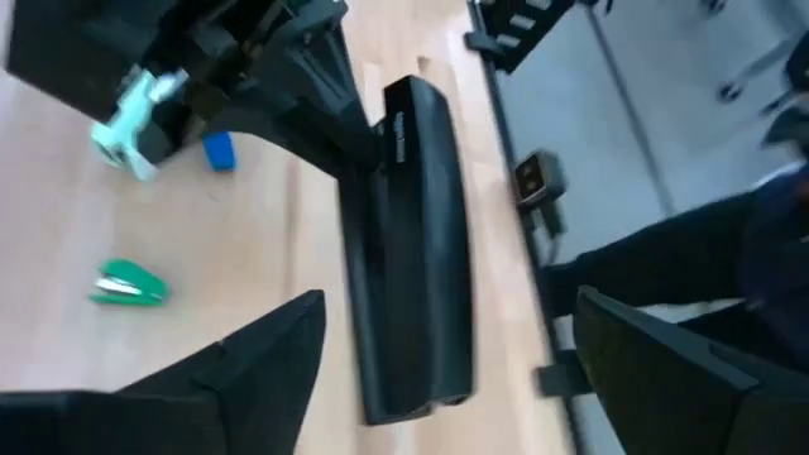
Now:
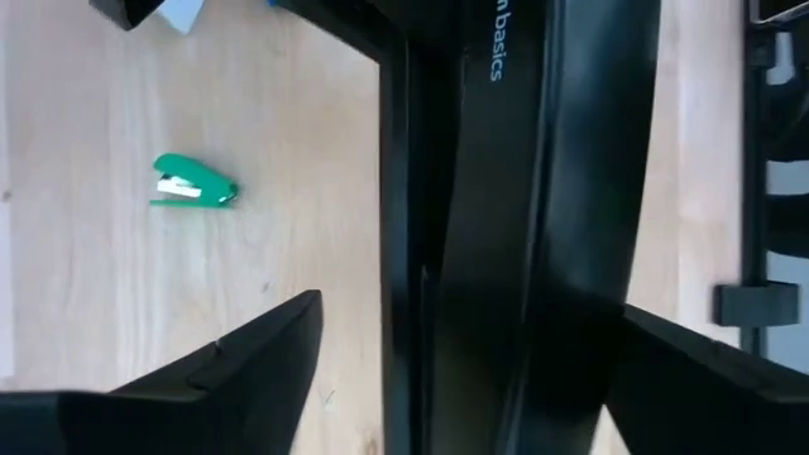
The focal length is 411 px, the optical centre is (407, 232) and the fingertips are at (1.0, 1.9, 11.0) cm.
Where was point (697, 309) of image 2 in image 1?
[526, 386]
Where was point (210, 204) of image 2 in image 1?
[146, 302]
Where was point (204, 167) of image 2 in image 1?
[145, 271]
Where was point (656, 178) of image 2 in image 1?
[482, 292]
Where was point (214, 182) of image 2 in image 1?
[153, 284]
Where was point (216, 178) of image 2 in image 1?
[155, 281]
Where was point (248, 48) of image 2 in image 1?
[193, 195]
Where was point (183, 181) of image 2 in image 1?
[126, 282]
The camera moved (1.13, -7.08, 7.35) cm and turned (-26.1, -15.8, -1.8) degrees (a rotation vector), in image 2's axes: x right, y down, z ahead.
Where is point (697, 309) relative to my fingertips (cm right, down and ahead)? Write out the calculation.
Match in image 1: (526, 386)
Lens distortion: small
Corrected for the turn = (526, 386) rotated by (26.1, 15.8, 1.8) degrees = (649, 203)
Disparity in y = 203 − 309 = -106 px
Pixels from centre = 203 − 232 = -29 px
Depth = (focal length × move down − pixels from centre × move ahead) / disparity = (411 × (-7.08) − (-29) × 7.35) / (-106) = (-2909.88 − (-213.15)) / (-106) = -2696.73 / (-106) = 25.4 cm
Right of the camera ≈ 18.1 cm
Down from the camera ≈ 4.8 cm
From the fingertips = (right, down, depth) − fingertips = (18.1, 4.8, 25.4) − (1.0, 1.9, 11.0) = (17.1, 2.9, 14.4) cm
Between the fingers? no
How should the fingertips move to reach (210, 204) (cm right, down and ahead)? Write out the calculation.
Match in image 1: (146, 302)
Lens distortion: small
Corrected for the turn = (146, 302) rotated by (26.1, 15.8, 1.8) degrees = (281, 107)
Disparity in y = 107 − 204 = -97 px
Pixels from centre = 107 − 232 = -125 px
Depth = (focal length × move down − pixels from centre × move ahead) / disparity = (411 × (-7.08) − (-125) × 7.35) / (-97) = (-2909.88 − (-918.75)) / (-97) = -1991.13 / (-97) = 20.5 cm
Right of the camera = (x − centre x) × depth / focal length = (210 − 407) × 20.5 / 411 = -9.8 cm
Down from the camera = (y − centre y) × depth / focal length = (204 − 232) × 20.5 / 411 = -1.4 cm
From the fingertips = (right, down, depth) − fingertips = (-9.8, -1.4, 20.5) − (1.0, 1.9, 11.0) = (-10.8, -3.3, 9.5) cm
Between the fingers? no
